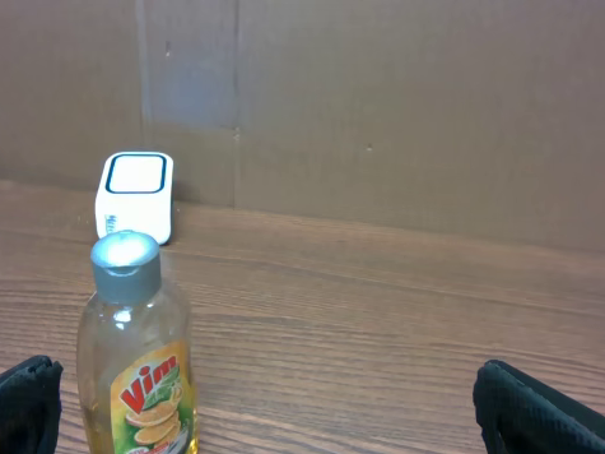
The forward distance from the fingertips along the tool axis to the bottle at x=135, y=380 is 8.3 centimetres.
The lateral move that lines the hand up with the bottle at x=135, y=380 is 7.1 centimetres to the left.
